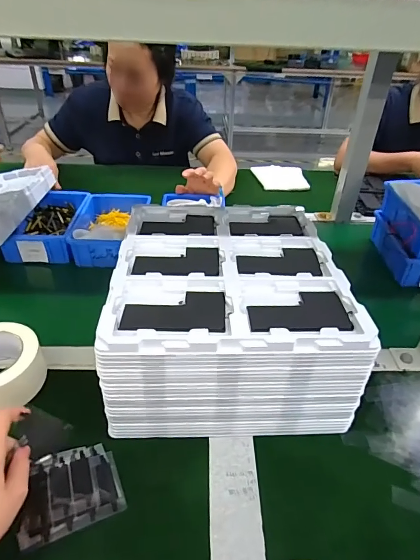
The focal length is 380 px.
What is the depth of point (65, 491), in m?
0.374
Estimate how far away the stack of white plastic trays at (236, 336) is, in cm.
51.5
